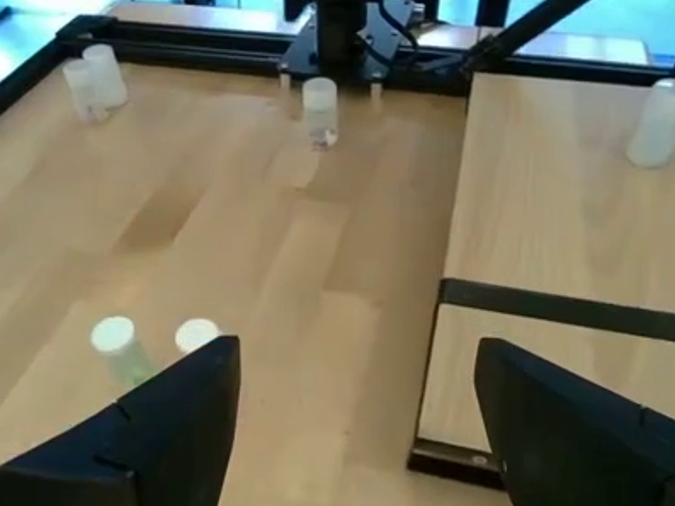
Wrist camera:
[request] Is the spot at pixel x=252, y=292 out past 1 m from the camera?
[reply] no
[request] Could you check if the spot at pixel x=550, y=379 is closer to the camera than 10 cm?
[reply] yes
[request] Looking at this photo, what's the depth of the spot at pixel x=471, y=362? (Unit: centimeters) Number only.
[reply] 33.6
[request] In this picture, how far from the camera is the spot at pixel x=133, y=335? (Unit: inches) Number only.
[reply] 13.0
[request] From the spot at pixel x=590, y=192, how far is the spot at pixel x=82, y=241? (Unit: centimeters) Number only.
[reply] 42.8
